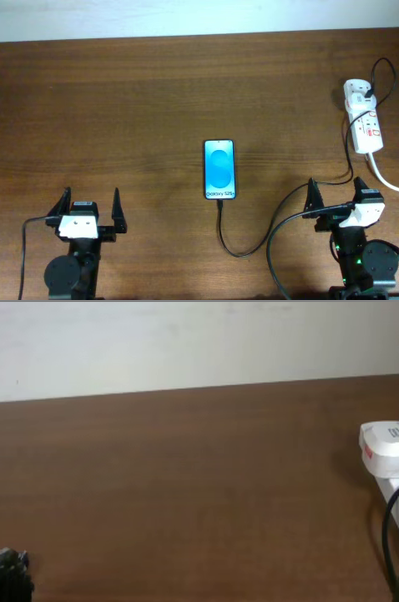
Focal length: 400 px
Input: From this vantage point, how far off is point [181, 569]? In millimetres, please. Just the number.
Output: 322
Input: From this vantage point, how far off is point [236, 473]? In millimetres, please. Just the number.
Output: 421
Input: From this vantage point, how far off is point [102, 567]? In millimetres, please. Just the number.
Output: 334
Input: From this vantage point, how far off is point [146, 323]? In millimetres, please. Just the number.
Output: 577
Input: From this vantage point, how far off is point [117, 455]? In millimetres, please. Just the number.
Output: 482
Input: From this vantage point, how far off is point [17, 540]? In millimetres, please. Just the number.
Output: 375
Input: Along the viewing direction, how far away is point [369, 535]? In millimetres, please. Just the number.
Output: 326
